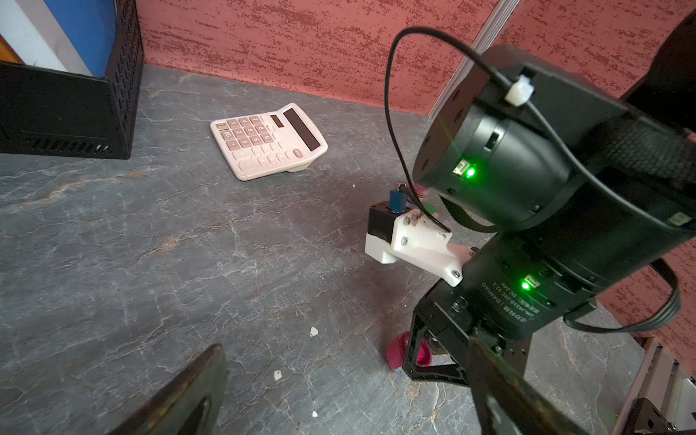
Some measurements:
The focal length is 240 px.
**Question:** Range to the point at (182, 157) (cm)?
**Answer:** 31.9 centimeters

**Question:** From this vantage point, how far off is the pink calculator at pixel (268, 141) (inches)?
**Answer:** 14.6 inches

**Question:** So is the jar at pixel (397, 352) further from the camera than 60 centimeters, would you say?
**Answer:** No

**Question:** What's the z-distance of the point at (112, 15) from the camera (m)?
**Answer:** 0.325 meters

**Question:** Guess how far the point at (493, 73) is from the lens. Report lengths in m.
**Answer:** 0.107 meters

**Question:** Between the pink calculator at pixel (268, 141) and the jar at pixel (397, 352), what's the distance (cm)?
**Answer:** 31.4 centimeters

